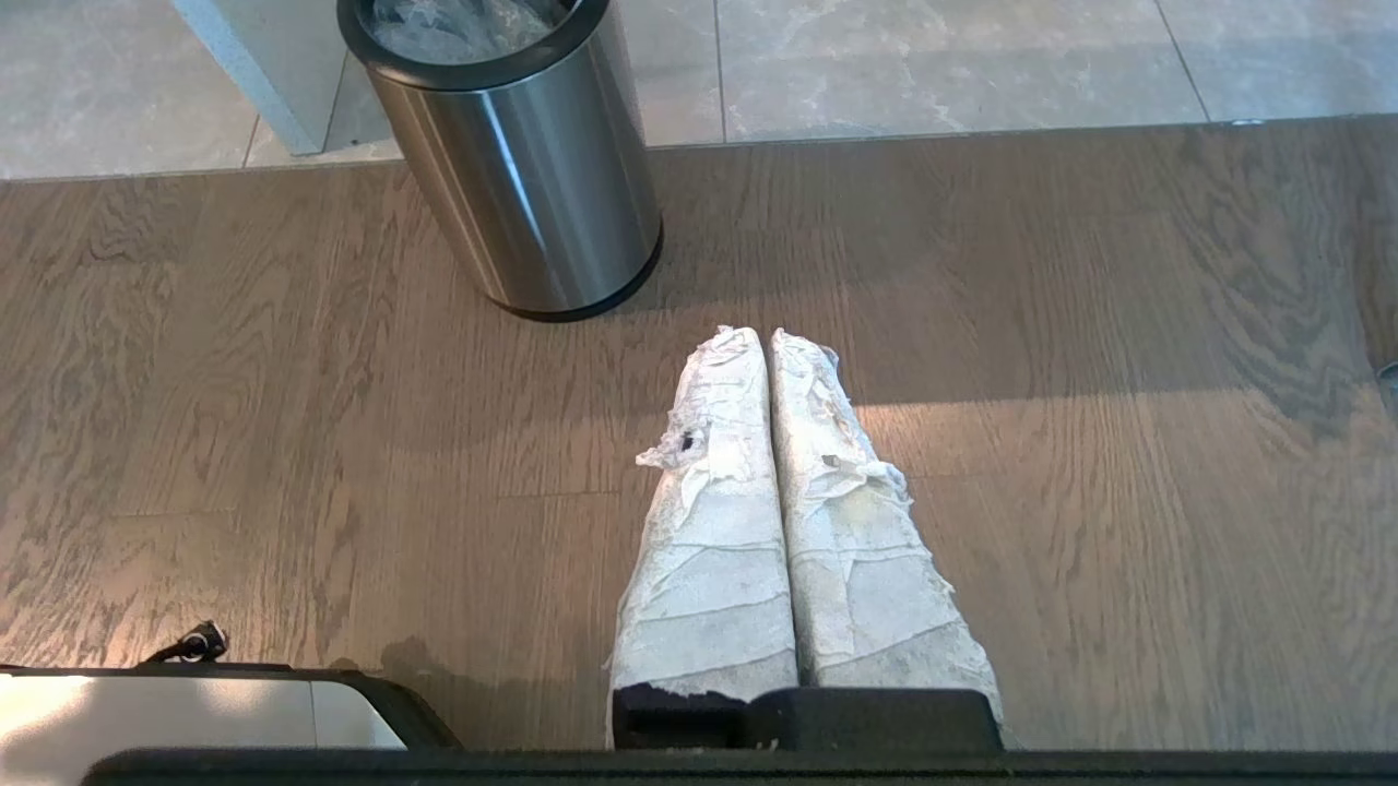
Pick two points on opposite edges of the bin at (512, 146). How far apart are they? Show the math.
Physical size ≈ 20.5 cm
Endpoints: (410, 170), (636, 119)
Size in pixels = √((636 - 410)² + (170 - 119)²) = 232 px
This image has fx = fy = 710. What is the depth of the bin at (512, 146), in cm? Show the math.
Distance = focal length · physical size / size in pixels = 710 · 20.5 / 232 = 62.7 cm
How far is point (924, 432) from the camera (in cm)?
72.9
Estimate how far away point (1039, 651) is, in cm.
64.5
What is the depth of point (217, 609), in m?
0.67
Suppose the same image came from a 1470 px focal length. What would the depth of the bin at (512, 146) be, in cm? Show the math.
Distance = focal length · physical size / size in pixels = 1470 · 20.5 / 232 = 129.9 cm
